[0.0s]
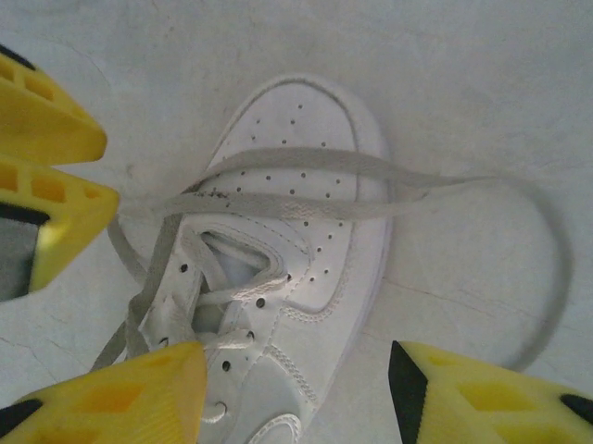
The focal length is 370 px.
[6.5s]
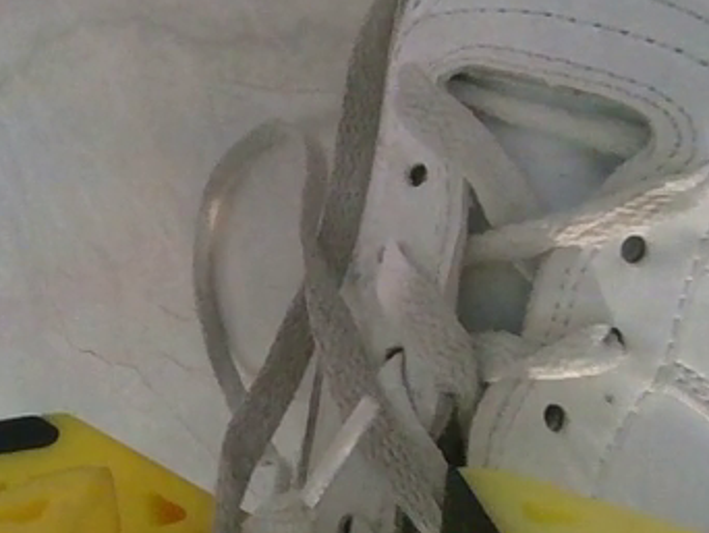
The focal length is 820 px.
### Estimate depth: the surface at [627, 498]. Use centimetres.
12.3 cm

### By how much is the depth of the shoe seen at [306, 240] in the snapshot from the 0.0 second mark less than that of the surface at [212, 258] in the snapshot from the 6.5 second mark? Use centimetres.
10.8 cm

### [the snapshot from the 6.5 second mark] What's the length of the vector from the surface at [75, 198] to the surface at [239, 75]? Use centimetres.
8.7 cm

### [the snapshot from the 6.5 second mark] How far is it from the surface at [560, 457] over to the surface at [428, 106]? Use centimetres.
5.3 cm

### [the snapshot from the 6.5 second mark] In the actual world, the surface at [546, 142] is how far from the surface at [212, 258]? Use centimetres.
15.0 cm

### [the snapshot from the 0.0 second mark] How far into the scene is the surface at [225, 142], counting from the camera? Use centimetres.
15.6 cm

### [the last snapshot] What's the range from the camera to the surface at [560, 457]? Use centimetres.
12.1 cm

